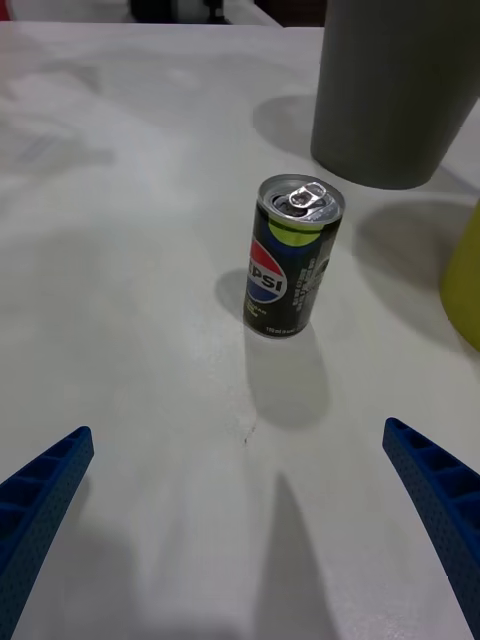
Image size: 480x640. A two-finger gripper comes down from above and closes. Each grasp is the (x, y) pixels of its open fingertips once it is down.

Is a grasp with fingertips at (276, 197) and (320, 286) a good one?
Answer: Yes

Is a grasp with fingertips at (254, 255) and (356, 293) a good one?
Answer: No

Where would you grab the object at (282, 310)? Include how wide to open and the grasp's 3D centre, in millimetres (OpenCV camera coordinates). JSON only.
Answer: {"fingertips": [[235, 224], [348, 250]], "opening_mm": 73, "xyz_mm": [35, -54, 247]}

